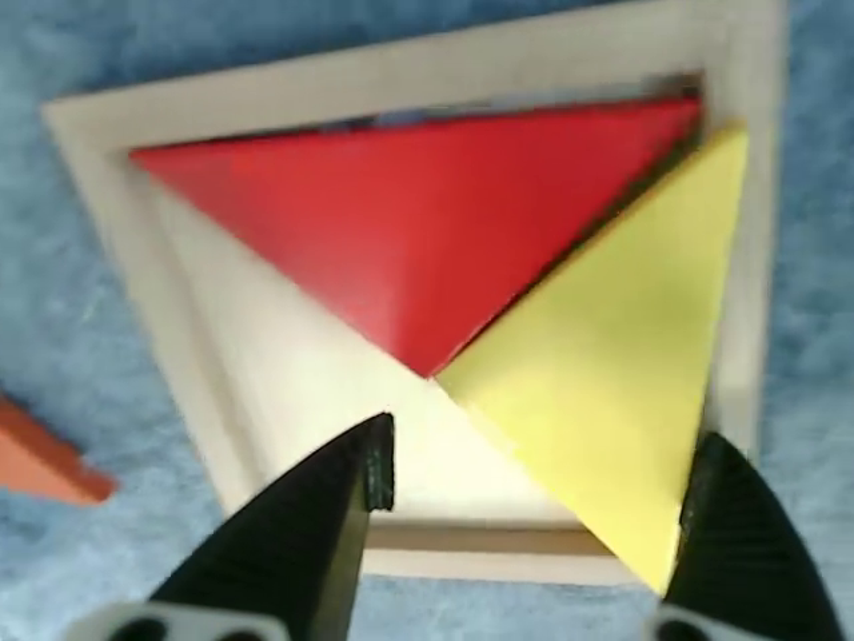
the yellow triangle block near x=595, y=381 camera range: 0.110 m.
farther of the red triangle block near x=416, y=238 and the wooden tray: The wooden tray.
